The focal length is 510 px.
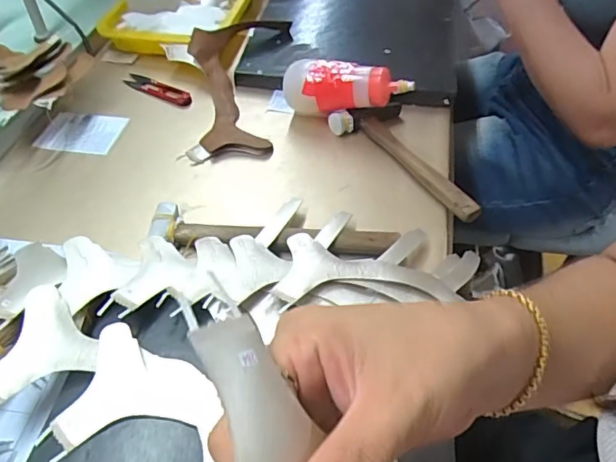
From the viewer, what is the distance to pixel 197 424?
0.382 m

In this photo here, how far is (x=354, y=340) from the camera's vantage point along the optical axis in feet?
0.592

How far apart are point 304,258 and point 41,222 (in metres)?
0.289

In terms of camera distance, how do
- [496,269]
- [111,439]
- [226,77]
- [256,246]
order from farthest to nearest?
[496,269], [226,77], [256,246], [111,439]

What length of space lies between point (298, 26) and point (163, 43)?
198mm

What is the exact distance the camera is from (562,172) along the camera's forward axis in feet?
2.331

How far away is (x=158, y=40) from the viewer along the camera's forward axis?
0.718 meters

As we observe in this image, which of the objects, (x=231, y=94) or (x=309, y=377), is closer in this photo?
(x=309, y=377)

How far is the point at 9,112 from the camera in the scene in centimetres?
58.2

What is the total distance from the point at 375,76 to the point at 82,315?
404 mm

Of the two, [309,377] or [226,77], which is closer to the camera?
[309,377]

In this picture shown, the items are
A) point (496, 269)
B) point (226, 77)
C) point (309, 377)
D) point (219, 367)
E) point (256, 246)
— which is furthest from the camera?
point (496, 269)

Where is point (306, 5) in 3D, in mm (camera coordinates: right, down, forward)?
(-2, -356, 807)

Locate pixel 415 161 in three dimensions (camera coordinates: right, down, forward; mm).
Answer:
(126, -81, 600)

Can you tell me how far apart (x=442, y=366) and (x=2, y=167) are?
585mm

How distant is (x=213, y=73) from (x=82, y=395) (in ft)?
1.494

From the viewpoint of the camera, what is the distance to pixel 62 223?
1.793 ft

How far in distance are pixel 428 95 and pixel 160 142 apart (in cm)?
34.7

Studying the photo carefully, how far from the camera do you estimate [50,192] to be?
571 millimetres

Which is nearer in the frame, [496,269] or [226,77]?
[226,77]

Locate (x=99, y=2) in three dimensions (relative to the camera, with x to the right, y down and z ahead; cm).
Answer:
(-37.3, -40.8, 91.2)

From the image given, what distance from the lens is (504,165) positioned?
72.7cm

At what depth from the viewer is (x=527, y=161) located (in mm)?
717
